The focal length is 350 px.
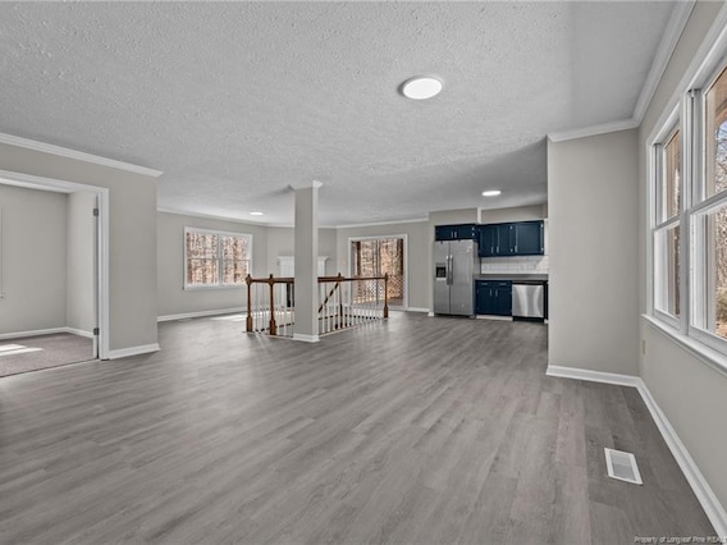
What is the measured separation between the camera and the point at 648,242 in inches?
113

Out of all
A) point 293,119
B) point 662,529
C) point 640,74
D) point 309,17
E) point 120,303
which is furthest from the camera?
point 120,303

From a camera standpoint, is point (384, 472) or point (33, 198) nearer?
point (384, 472)

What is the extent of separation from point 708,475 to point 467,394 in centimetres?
158

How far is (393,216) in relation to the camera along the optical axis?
9.00m

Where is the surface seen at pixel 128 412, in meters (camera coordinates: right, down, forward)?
(-1.82, 1.08, 2.69)

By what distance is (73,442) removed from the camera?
222cm

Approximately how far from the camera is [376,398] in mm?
2973

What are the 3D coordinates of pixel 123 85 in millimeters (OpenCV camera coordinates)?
(-1750, -1367, 2540)

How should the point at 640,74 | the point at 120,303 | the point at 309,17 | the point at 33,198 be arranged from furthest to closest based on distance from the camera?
the point at 33,198 > the point at 120,303 > the point at 640,74 > the point at 309,17

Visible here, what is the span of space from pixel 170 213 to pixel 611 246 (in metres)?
8.29

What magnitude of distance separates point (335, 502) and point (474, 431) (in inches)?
44.0

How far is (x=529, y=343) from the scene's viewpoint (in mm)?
5123

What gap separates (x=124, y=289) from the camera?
4.50 m

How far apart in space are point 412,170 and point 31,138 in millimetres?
4313

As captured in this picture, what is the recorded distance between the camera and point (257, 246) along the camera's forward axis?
32.9ft

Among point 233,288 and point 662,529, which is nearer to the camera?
point 662,529

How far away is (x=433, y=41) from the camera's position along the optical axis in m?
2.08

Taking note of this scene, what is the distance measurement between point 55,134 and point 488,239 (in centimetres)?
739

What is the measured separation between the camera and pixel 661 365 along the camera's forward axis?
245cm

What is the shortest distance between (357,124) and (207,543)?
10.4 ft

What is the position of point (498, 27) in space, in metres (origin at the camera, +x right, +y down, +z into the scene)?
(0.76, -1.37, 1.96)

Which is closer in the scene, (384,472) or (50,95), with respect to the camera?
(384,472)
